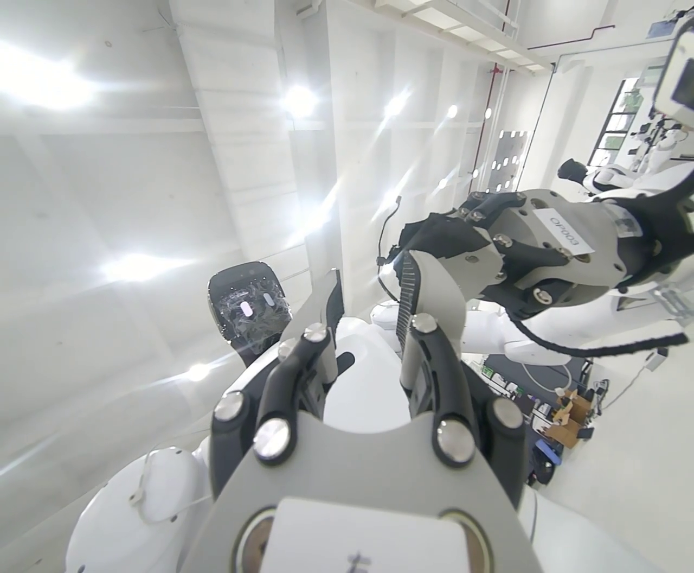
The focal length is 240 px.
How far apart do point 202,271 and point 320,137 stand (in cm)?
346.5

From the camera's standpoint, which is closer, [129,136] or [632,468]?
[632,468]

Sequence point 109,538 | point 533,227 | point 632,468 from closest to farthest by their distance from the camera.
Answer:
point 533,227 → point 109,538 → point 632,468

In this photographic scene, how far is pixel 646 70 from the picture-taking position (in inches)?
170.00

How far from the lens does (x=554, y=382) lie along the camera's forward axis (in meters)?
3.670

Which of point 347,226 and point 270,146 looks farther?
point 347,226

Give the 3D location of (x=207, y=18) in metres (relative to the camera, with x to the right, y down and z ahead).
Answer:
(-2.328, -3.617, 3.498)

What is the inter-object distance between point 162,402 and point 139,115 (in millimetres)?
4678

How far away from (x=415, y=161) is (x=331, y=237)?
2.805 m

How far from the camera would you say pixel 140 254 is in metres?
3.912

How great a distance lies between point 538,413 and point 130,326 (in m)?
6.564

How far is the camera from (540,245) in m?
0.129

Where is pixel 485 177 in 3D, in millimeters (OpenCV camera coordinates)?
(3528, -2721, 7223)

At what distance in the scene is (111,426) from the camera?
3877mm

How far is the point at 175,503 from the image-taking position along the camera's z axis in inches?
10.35

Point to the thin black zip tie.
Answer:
(380, 259)

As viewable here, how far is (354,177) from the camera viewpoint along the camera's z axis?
530.7cm

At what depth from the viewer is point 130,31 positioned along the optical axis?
333.4 cm
